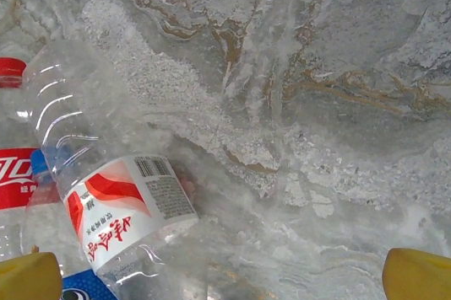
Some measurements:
(1) Along the approach direction, how far must the gripper still advance to reach the red-capped bottle @ (2, 142) in centimetres?
Solution: 16.8
(2) Relative to the gripper, how far over to the left or right is the red-capped bottle @ (2, 142) in centimetres? Count right as positive.
Solution: -17.3
(3) What's the forward offset of the red label @ (2, 184) from the fingertips along the tool axis in centimetres?
Solution: 13.8
